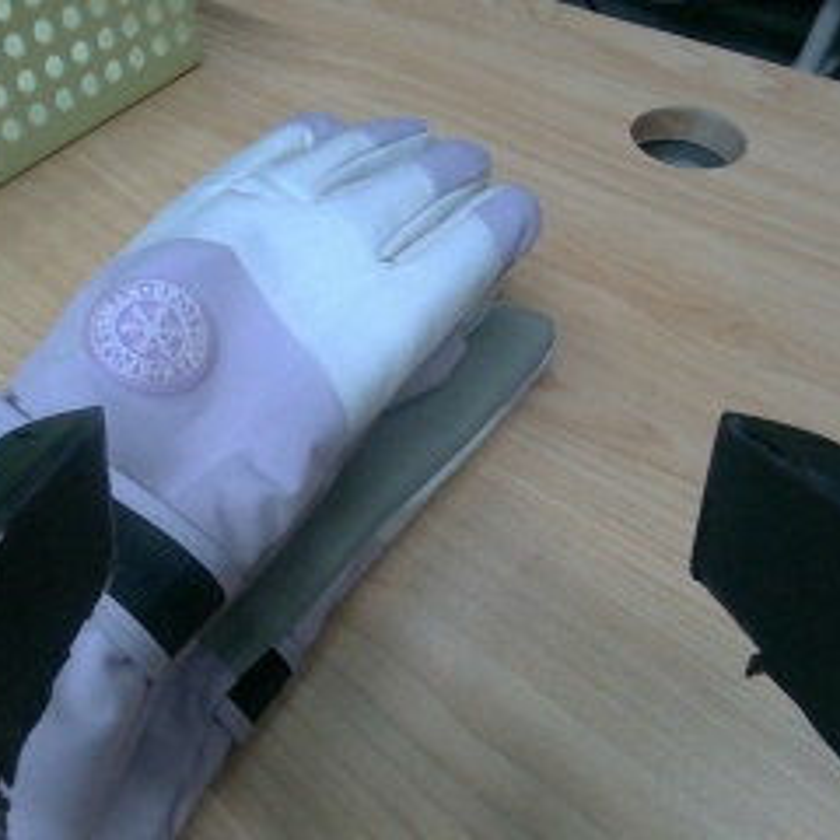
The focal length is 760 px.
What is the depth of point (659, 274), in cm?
28.9
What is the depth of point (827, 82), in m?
0.367
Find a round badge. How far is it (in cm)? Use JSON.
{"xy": [152, 330], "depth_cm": 17.7}
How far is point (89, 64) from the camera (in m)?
0.344
